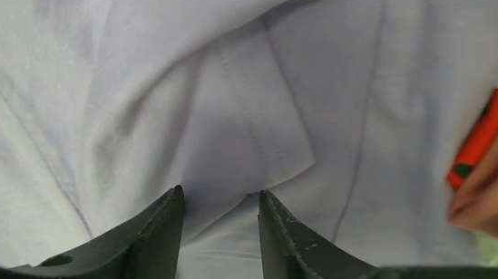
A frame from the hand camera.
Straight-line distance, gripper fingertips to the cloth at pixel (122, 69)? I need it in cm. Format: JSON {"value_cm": 6.9}
